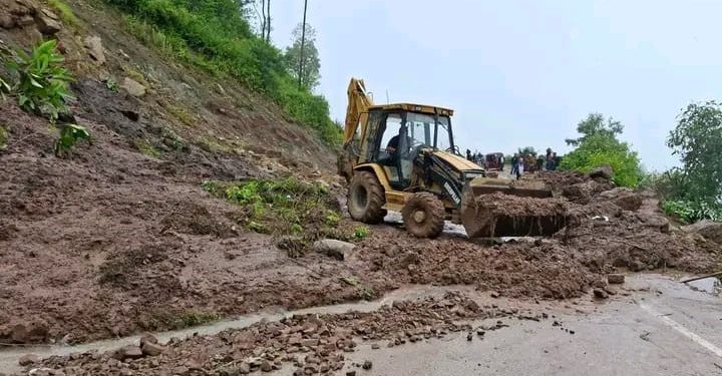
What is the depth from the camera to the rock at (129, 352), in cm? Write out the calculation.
Opposite edges: (115, 353), (142, 352)
Actual size across the line of sight ≈ 21.4 cm
Apparent size = √((142 − 115)² + (353 − 352)²) = 27 px
Focal length ≈ 590 px
Distance from the camera = focal length × actual size / apparent size = 590 × 21.4 / 27 = 467.6 cm
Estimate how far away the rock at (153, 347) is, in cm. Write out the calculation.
Opposite edges: (138, 347), (164, 347)
Actual size across the line of sight ≈ 19.8 cm
Apparent size = 164 − 138 = 26 px
Distance from the camera = focal length × actual size / apparent size = 590 × 19.8 / 26 = 449.3 cm
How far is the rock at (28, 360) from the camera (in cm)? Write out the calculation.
Opposite edges: (18, 363), (41, 357)
Actual size across the line of sight ≈ 18.4 cm
Apparent size = √((41 − 18)² + (363 − 357)²) = 24 px
Distance from the camera = focal length × actual size / apparent size = 590 × 18.4 / 24 = 452.3 cm
